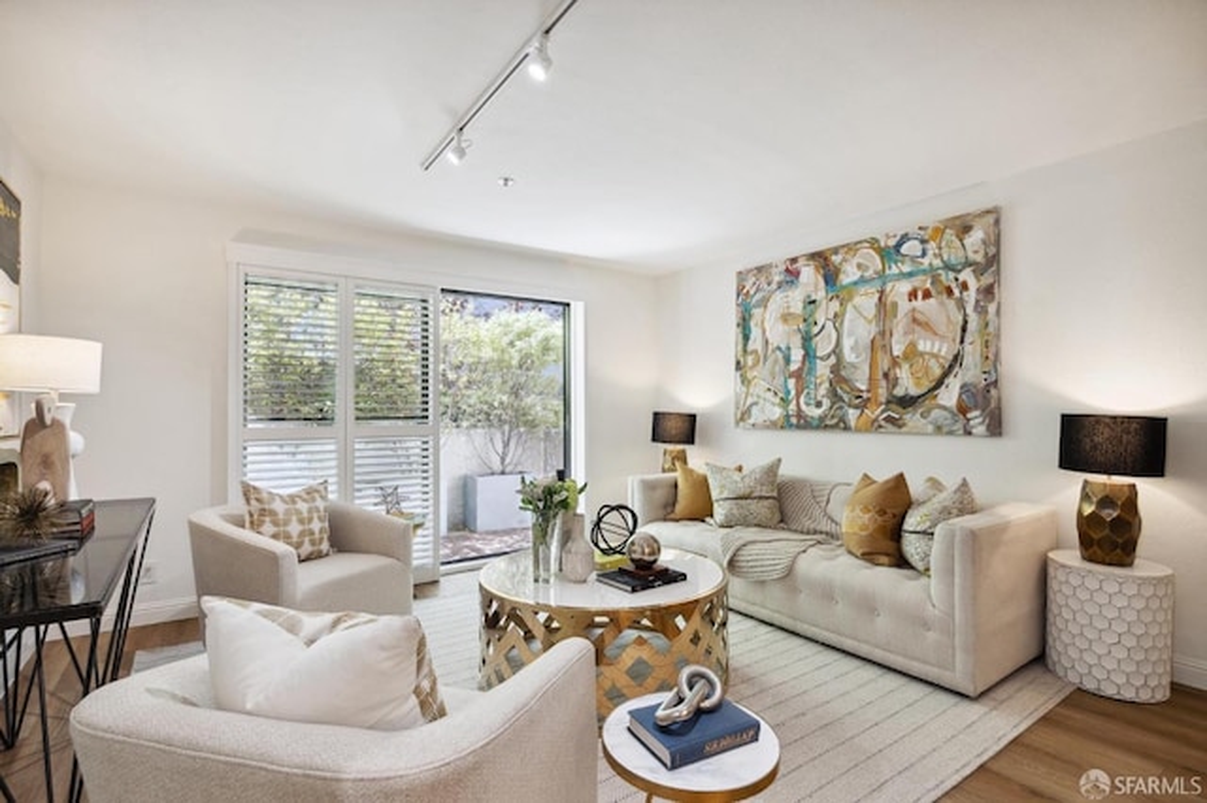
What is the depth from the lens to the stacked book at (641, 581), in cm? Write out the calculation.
Opposite edges: (596, 580), (686, 578)
Physical size across the line of sight ≈ 39.7 cm
Size in pixels = √((686 − 596)² + (580 − 578)²) = 90 px
Focal length ≈ 600 px
Depth = focal length × physical size ÷ size in pixels = 600 × 39.7 ÷ 90 = 264.7 cm
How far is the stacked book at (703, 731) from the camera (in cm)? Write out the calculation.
Opposite edges: (628, 729), (761, 724)
Physical size across the line of sight ≈ 29.6 cm
Size in pixels = √((761 − 628)² + (729 − 724)²) = 133 px
Depth = focal length × physical size ÷ size in pixels = 600 × 29.6 ÷ 133 = 133.5 cm
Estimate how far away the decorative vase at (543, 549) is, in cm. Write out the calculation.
Opposite edges: (544, 519), (542, 582)
Physical size across the line of sight ≈ 28.7 cm
Size in pixels = √((544 − 542)² + (582 − 519)²) = 63 px
Depth = focal length × physical size ÷ size in pixels = 600 × 28.7 ÷ 63 = 273.3 cm
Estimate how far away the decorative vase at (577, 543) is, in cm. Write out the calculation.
Opposite edges: (577, 513), (577, 582)
Physical size across the line of sight ≈ 31.0 cm
Size in pixels = 582 − 513 = 69 px
Depth = focal length × physical size ÷ size in pixels = 600 × 31.0 ÷ 69 = 269.6 cm
